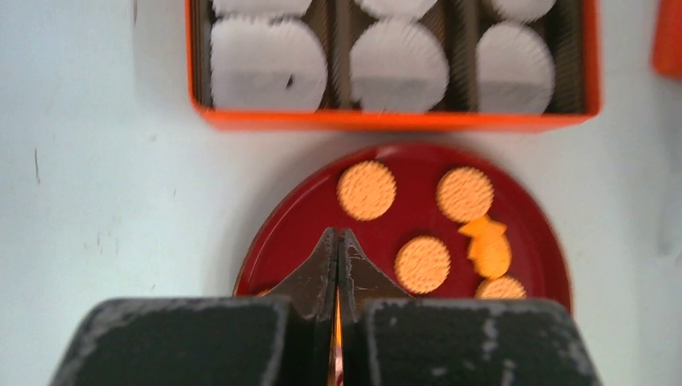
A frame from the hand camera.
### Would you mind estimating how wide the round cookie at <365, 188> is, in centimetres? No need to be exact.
5 cm.

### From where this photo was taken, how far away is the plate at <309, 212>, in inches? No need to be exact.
11 in.

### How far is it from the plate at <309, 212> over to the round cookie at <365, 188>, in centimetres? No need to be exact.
5 cm.

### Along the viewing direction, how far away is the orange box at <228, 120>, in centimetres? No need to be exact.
24 cm.

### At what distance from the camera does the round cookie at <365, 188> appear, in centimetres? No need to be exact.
29 cm.

